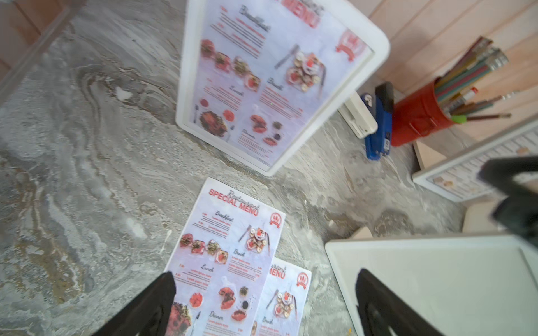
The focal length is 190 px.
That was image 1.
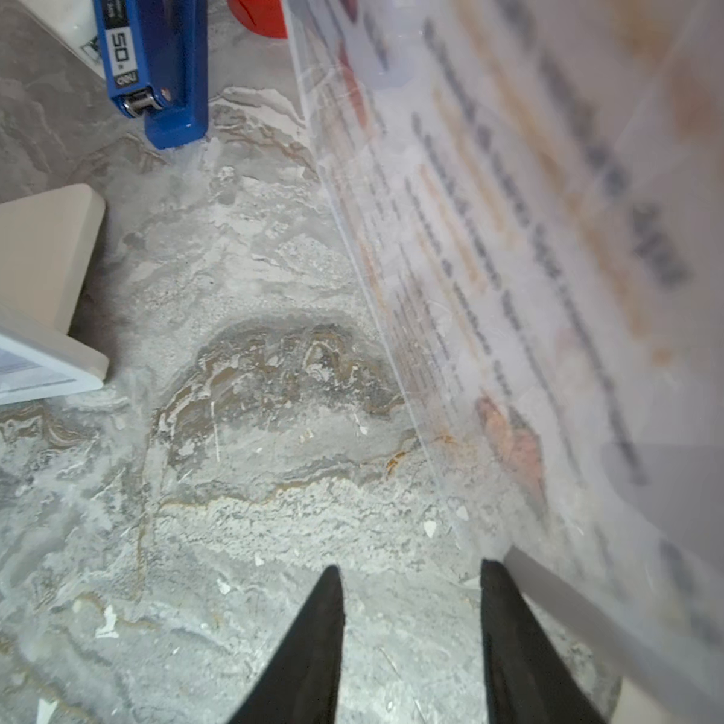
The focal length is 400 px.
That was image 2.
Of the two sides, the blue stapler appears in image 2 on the left.
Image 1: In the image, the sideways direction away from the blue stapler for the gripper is left.
